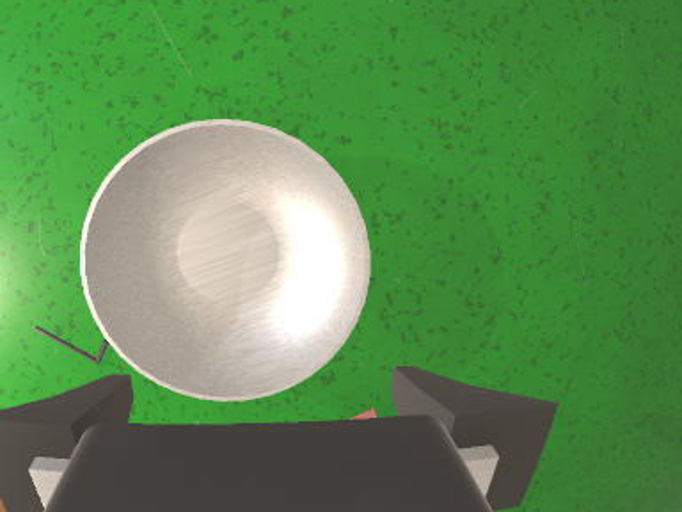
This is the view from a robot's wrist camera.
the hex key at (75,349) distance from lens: 275 millimeters.
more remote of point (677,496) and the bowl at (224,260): Point (677,496).
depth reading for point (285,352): 275 millimeters.
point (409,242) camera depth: 300 millimeters.
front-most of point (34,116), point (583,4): Point (34,116).
